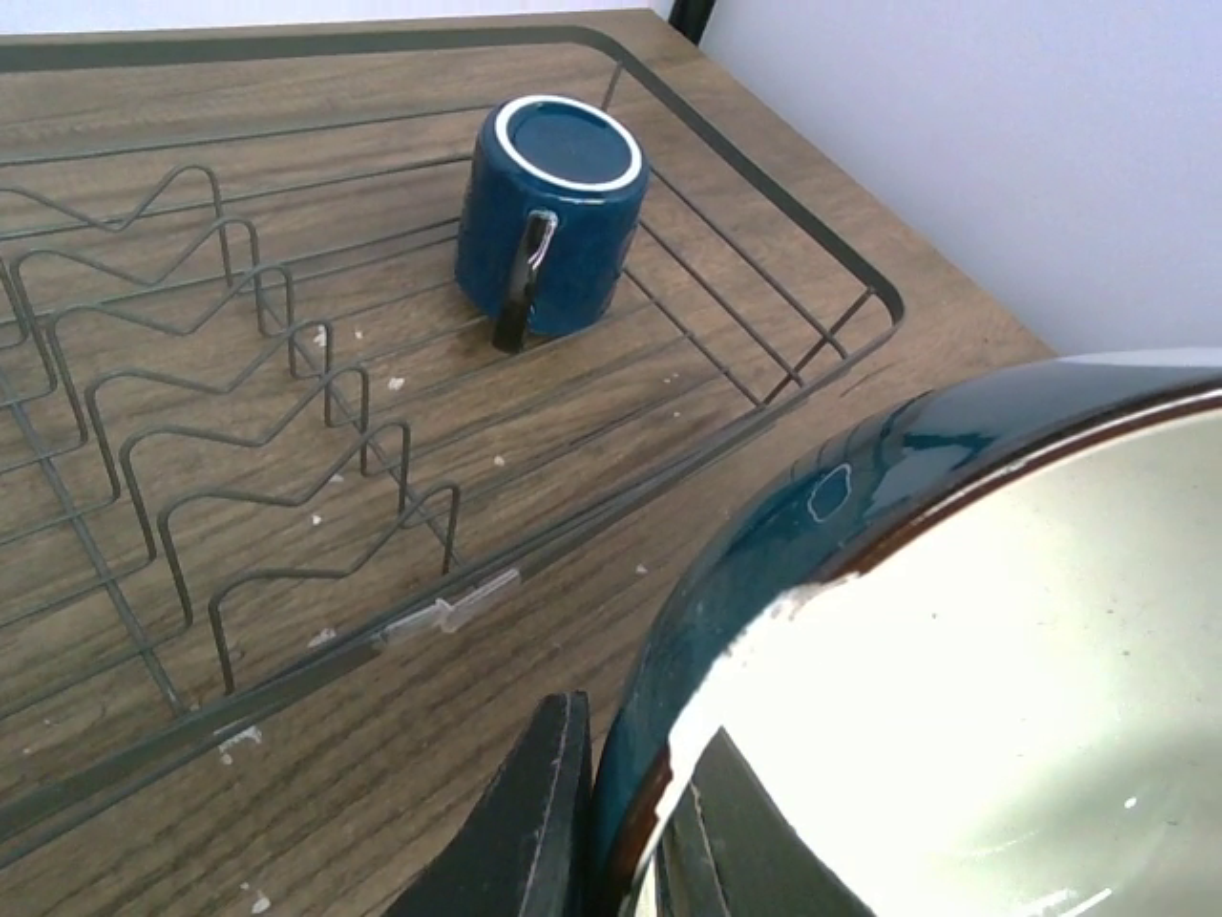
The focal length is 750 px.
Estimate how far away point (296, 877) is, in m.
0.242
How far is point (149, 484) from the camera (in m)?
0.304
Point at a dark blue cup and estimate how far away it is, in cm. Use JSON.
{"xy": [558, 182], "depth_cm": 33.2}
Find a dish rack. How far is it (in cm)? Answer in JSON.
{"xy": [277, 459], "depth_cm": 32.8}
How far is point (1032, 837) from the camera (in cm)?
12.2
